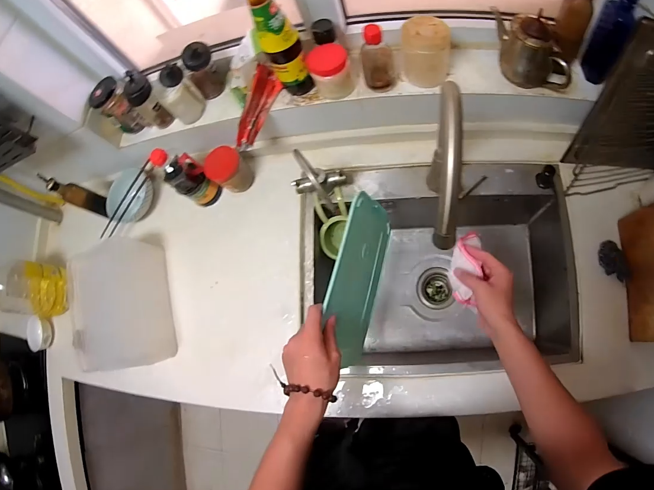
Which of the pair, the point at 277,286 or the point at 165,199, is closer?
the point at 277,286

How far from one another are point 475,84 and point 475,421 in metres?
1.265

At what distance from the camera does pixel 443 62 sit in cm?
58.0

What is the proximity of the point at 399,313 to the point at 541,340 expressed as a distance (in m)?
0.390

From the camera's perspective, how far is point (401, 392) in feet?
2.197

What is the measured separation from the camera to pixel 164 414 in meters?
1.475

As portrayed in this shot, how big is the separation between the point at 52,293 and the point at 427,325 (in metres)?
1.071

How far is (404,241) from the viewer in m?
0.923

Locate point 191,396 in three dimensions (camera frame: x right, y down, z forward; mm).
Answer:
(-314, 339, 738)

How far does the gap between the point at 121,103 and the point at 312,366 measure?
67.5 cm

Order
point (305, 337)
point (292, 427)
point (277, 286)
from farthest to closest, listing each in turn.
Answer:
point (277, 286)
point (305, 337)
point (292, 427)

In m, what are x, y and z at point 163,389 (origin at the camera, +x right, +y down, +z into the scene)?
(-0.388, 0.331, 0.743)

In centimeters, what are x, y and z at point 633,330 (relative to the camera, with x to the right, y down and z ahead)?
(64.8, 17.2, 55.4)

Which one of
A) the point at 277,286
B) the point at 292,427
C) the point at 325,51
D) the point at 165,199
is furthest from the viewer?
the point at 165,199

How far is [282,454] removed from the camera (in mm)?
397

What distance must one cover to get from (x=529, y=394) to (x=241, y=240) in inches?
25.65

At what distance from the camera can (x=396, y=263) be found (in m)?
0.950

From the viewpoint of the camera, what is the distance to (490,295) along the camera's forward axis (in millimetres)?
488

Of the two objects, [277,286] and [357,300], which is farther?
[277,286]

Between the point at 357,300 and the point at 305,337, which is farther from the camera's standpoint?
the point at 357,300

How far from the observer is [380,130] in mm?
741

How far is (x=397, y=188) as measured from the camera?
0.780 metres

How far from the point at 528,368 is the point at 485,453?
108.8 centimetres
